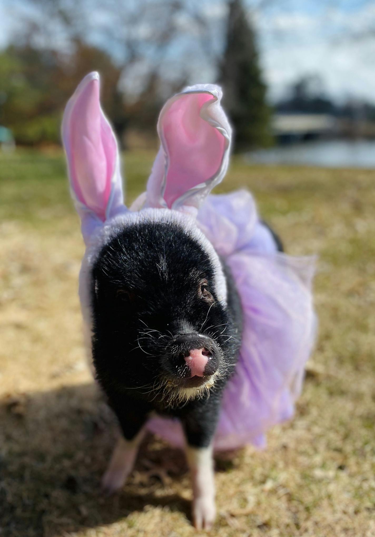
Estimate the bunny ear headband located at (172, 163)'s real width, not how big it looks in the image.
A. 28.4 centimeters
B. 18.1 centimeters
B.
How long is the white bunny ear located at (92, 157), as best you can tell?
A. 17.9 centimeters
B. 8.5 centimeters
A.
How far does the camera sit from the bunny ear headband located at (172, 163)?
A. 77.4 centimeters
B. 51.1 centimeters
A.
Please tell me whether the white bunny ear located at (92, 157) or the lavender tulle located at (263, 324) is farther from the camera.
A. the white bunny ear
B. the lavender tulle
B.
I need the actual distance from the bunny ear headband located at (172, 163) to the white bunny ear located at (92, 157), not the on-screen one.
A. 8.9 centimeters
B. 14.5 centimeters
A.
